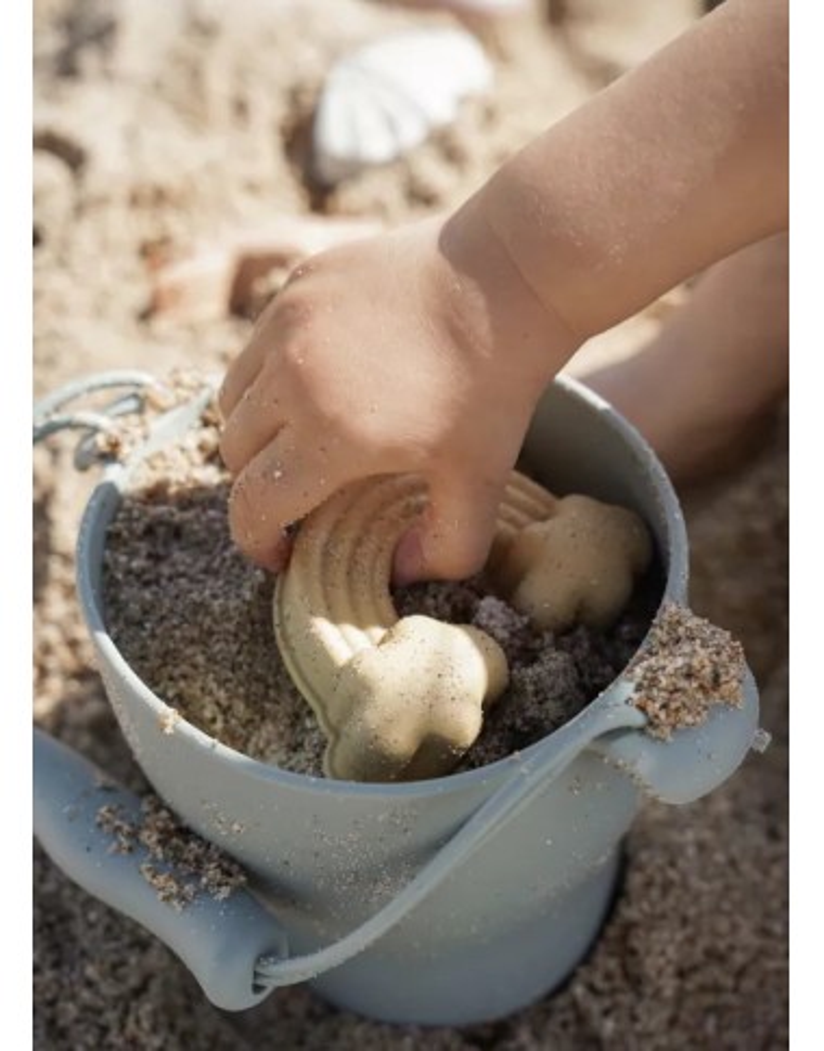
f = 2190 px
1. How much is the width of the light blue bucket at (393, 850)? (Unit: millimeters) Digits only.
165
